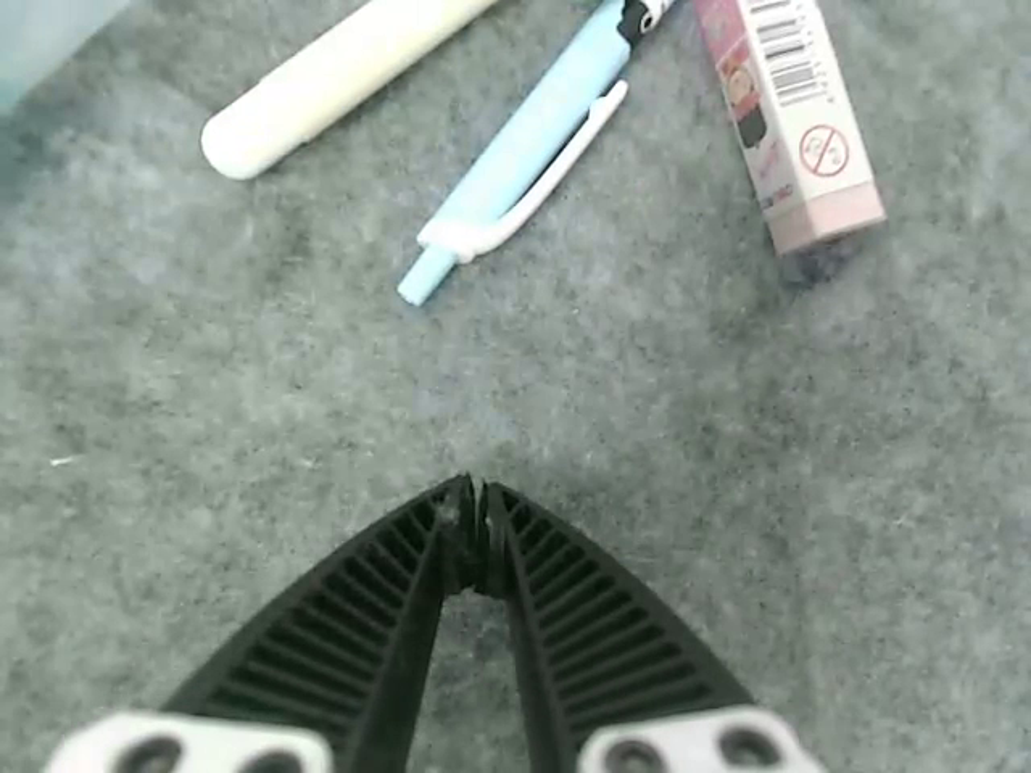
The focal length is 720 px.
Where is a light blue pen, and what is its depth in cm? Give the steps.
Position in the image: (517, 147)
Opposite edges: (503, 128), (564, 176)
Size in the image = √((564 − 503)² + (176 − 128)²) = 78 px
Real size ≈ 1.5 cm
Distance from the camera = focal length × real size ÷ size in the image = 720 × 1.5 ÷ 78 = 13.8 cm
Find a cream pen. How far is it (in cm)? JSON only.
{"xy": [331, 73], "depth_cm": 12.9}
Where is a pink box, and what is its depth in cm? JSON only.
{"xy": [788, 113], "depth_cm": 13.8}
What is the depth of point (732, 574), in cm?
14.4
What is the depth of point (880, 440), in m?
0.152
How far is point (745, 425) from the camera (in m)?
0.146
